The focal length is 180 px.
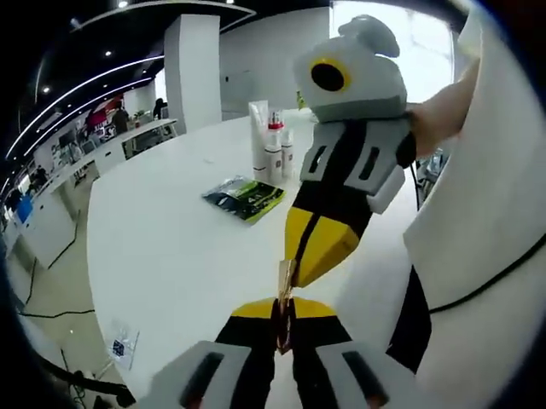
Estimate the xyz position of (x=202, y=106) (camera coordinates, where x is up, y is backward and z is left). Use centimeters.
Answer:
(169.6, -222.2, 121.6)

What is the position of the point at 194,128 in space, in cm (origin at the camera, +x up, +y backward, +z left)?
(136.2, -231.3, 133.1)

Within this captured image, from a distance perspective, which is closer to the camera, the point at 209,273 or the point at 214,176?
the point at 209,273

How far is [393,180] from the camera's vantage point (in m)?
0.087

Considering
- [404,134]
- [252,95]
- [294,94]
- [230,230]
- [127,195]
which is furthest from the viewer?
[252,95]

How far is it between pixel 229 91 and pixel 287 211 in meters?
3.638

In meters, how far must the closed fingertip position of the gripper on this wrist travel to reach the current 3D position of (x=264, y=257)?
0.133

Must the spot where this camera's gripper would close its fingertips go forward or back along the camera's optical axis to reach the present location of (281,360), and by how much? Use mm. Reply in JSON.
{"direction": "forward", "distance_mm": 22}

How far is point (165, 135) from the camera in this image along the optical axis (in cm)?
260.1

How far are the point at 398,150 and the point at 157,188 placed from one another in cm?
52.7

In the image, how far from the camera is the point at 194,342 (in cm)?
15.4

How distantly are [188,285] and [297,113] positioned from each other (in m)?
1.434

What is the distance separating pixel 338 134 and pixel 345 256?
0.088m

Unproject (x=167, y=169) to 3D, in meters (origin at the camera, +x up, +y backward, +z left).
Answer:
(0.159, -0.504, 0.381)

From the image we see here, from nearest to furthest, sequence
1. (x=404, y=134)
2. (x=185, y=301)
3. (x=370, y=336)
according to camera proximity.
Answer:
(x=404, y=134) → (x=370, y=336) → (x=185, y=301)

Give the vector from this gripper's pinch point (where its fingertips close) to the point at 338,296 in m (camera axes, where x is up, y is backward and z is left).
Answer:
(-0.052, -0.083, -0.076)

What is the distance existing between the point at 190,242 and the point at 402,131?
0.311m

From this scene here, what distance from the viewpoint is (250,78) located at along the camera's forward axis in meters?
2.478

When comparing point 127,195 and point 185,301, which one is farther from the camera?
point 127,195

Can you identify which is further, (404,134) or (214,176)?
(214,176)

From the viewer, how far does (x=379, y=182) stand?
3.43 inches

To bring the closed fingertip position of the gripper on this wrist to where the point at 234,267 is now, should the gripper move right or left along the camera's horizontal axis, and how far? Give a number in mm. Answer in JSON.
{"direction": "left", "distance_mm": 64}

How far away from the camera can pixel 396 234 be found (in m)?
0.288

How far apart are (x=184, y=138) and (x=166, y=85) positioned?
7.936 ft

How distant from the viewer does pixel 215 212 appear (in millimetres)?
334

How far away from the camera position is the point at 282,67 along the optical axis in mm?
2117

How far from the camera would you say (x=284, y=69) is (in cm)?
212.4
